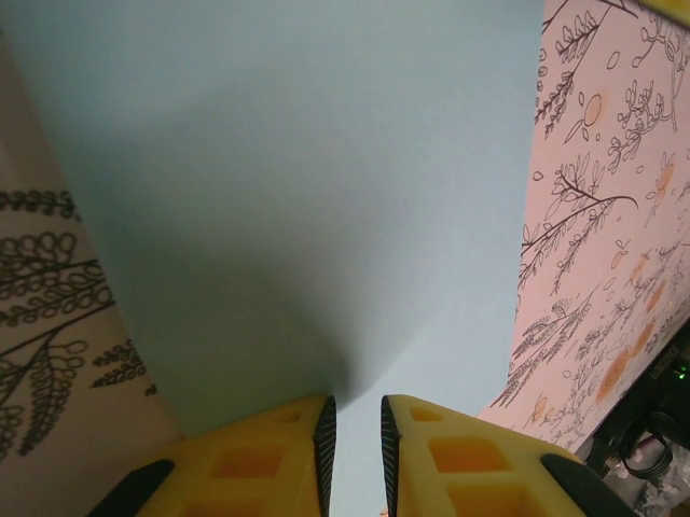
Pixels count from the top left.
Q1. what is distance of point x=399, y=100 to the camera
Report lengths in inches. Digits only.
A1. 2.9

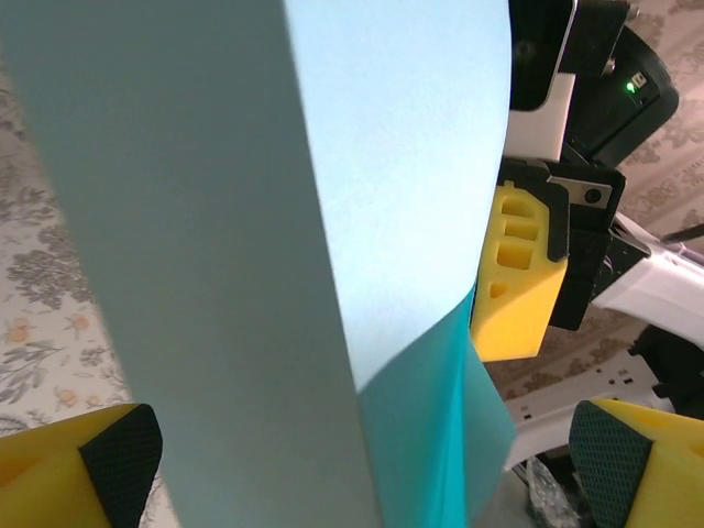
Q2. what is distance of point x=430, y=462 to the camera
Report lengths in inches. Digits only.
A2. 3.8

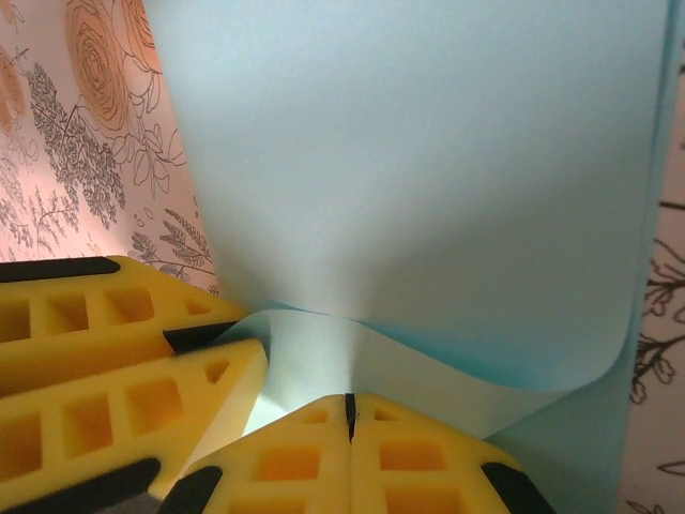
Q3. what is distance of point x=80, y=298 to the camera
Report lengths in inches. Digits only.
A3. 3.6

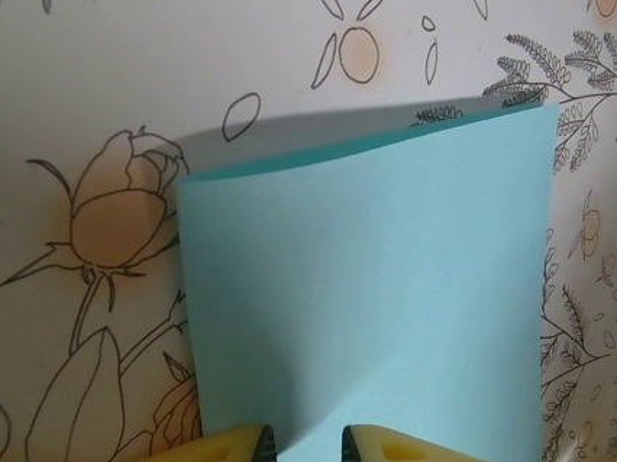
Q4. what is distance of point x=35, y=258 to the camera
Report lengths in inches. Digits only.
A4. 2.6

